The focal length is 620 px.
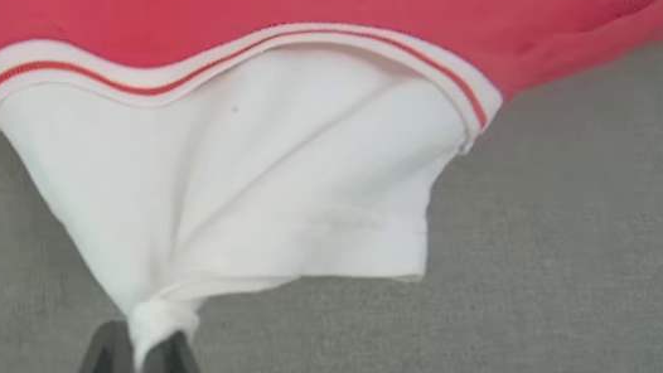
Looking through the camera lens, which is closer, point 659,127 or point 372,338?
point 372,338

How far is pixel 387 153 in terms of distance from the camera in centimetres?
18.0

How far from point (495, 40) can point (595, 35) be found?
0.158ft

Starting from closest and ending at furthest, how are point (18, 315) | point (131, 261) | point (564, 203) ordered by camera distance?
point (131, 261)
point (18, 315)
point (564, 203)

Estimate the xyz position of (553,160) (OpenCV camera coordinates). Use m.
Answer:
(0.085, -0.009, 0.281)

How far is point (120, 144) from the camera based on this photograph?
0.492 ft

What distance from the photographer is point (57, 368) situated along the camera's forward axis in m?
0.180

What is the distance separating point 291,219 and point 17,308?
97 mm

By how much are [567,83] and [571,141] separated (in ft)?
0.091

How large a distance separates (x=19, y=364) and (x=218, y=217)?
91 mm

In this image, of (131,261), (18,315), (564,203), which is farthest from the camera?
(564,203)

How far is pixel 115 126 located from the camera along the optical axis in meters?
0.153

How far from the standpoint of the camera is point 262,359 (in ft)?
0.681

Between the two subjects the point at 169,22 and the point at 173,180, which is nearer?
the point at 173,180

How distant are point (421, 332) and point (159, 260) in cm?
12.8

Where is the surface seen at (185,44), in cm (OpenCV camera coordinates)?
(-5.0, -5.0, 21.6)

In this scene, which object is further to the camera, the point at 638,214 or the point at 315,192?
the point at 638,214

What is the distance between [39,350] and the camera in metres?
0.180

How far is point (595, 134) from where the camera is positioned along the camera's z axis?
295mm

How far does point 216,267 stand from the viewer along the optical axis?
139mm

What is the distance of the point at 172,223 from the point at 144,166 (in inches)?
0.72

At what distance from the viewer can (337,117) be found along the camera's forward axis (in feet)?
0.573

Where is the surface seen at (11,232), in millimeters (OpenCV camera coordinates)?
(-104, 14, 187)
